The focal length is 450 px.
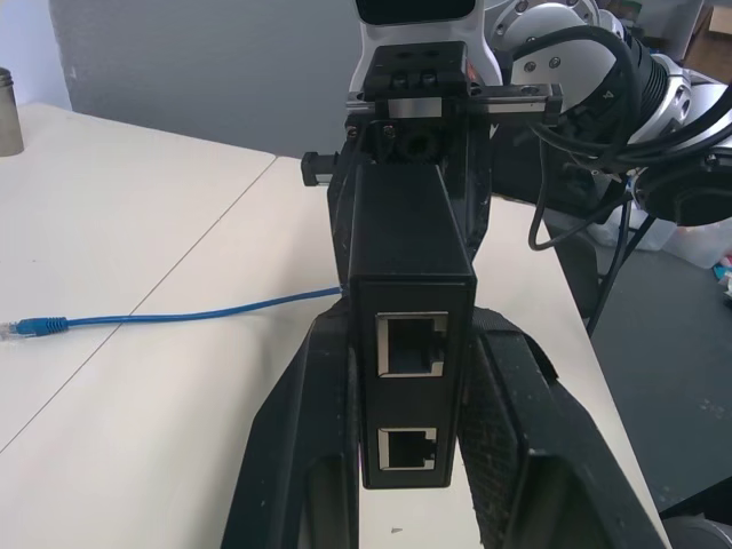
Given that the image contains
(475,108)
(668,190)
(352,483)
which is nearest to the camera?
(352,483)

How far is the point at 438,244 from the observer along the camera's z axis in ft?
0.255

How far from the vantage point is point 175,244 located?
1.412 feet

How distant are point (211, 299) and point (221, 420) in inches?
4.79

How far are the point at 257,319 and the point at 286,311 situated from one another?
0.025 metres

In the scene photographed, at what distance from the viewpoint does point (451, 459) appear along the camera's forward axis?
88 mm

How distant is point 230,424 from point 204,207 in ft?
0.964

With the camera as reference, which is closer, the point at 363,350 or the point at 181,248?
the point at 363,350

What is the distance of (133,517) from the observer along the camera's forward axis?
22.7 cm

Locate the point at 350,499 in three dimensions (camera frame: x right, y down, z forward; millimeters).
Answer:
(-2, 31, 62)

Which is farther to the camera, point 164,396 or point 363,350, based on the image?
point 164,396

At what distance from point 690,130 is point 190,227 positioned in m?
0.419

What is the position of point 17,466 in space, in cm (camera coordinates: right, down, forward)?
(-18.7, 10.2, 23.9)

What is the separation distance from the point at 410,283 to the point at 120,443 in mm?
259

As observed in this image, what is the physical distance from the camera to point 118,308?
34.6 centimetres

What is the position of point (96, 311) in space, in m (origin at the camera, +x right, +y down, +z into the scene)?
(-0.205, 0.027, 0.341)

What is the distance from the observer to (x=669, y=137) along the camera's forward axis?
0.815 feet

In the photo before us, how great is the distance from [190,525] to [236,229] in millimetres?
304

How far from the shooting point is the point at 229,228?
1.545 feet

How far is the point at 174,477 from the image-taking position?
9.73 inches

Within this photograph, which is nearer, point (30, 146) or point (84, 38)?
point (30, 146)

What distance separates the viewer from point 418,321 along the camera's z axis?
2.86 inches

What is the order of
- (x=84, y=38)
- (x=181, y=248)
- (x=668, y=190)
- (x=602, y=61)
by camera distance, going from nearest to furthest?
1. (x=602, y=61)
2. (x=668, y=190)
3. (x=181, y=248)
4. (x=84, y=38)
